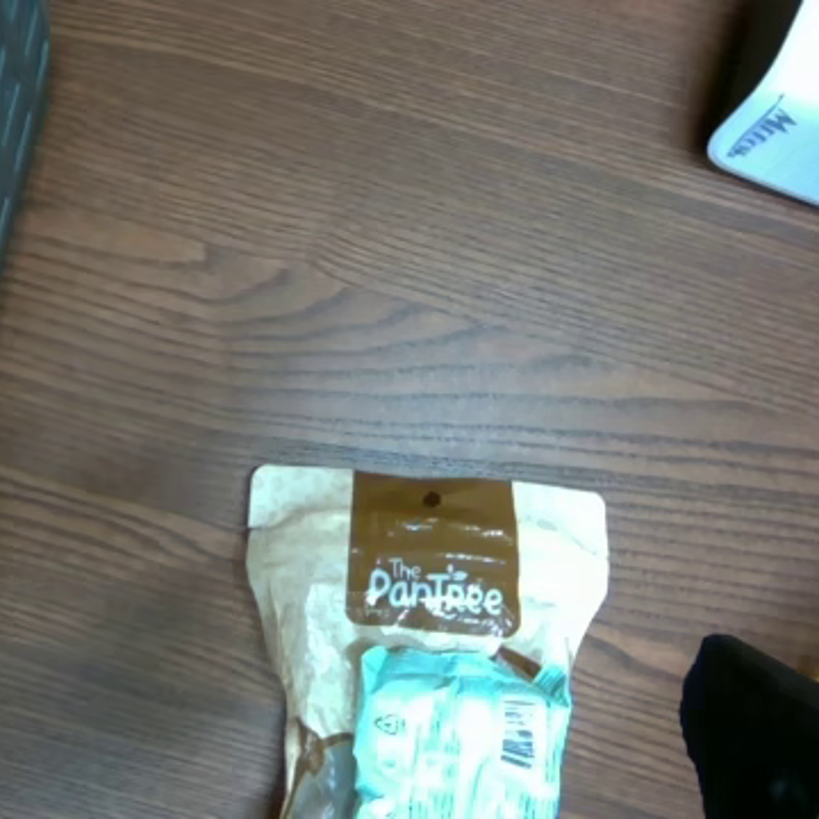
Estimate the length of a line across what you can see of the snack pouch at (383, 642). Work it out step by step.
Physical span ≈ 13.0 cm
Endpoints: (267, 642), (578, 642)
Span in pixels = 578 - 267 = 311 px
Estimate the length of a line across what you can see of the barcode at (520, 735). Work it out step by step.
Physical span ≈ 2.4 cm
Endpoints: (519, 767), (522, 699)
Span in pixels = √((522 - 519)² + (767 - 699)²) = 68 px
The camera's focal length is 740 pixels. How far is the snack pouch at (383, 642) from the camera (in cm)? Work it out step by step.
Distance = focal length · physical span / span in pixels = 740 · 13.0 / 311 = 30.9 cm
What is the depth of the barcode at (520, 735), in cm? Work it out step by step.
Distance = focal length · physical span / span in pixels = 740 · 2.4 / 68 = 26.1 cm
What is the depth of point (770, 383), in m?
0.352
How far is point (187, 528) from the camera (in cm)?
32.9
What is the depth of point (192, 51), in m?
0.355
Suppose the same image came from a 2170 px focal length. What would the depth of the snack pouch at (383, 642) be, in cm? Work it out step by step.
Distance = focal length · physical span / span in pixels = 2170 · 13.0 / 311 = 90.7 cm
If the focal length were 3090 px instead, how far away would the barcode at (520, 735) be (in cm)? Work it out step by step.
Distance = focal length · physical span / span in pixels = 3090 · 2.4 / 68 = 109.1 cm
